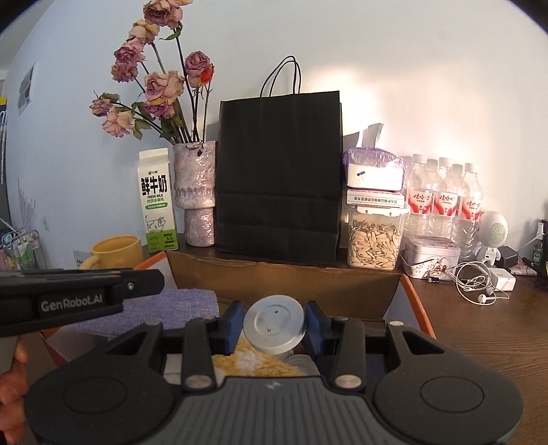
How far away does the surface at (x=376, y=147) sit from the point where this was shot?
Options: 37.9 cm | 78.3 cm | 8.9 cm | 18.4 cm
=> 37.9 cm
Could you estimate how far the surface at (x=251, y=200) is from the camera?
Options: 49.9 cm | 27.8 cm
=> 49.9 cm
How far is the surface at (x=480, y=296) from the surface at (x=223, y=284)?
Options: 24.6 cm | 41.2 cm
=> 41.2 cm
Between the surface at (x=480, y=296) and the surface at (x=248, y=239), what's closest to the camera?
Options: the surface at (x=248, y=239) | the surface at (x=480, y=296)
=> the surface at (x=480, y=296)
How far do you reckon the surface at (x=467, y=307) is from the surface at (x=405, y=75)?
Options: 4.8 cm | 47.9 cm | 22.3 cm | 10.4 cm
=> 47.9 cm
